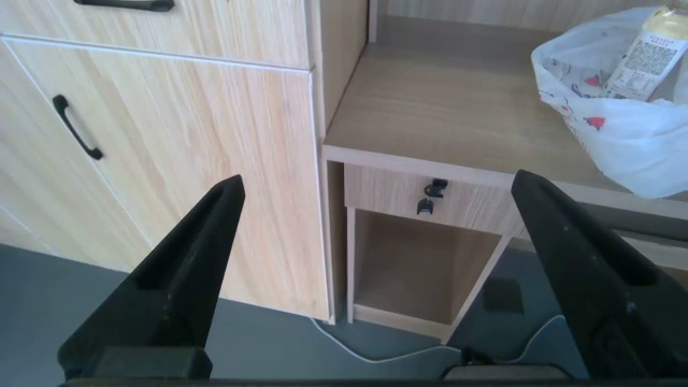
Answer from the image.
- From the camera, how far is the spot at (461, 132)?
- Roughly 52.0 centimetres.
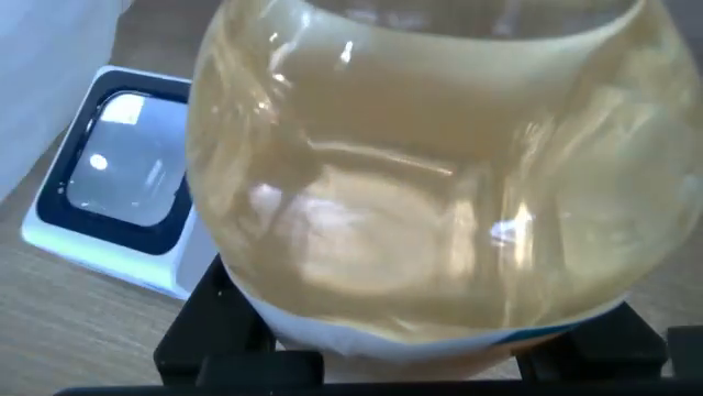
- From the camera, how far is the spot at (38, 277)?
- Roughly 22.7 centimetres.
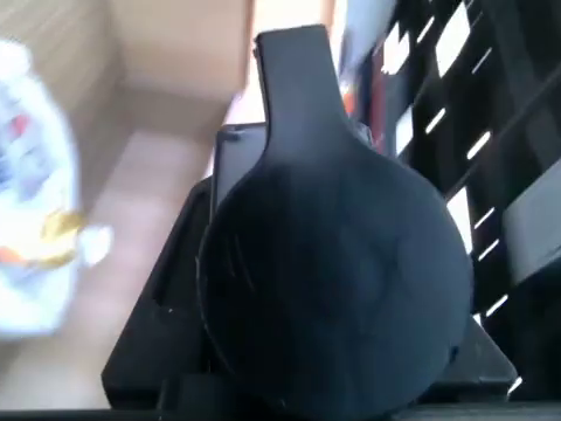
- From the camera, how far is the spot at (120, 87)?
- Roughly 73.9 centimetres.
